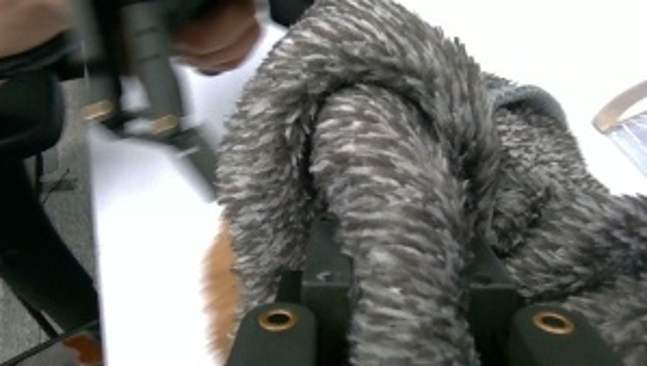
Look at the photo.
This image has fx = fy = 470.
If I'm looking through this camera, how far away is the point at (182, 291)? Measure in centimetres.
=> approx. 26.0 centimetres
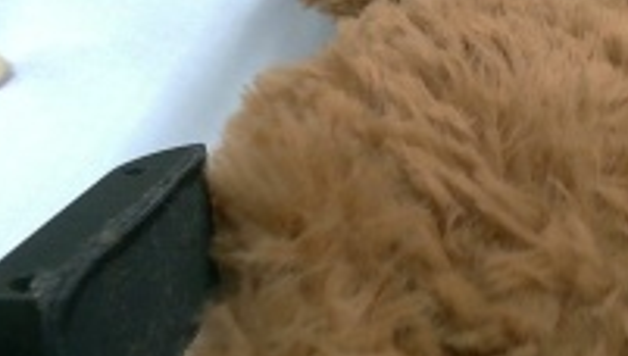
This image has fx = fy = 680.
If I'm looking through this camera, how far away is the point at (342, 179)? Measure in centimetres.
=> approx. 9.8 centimetres
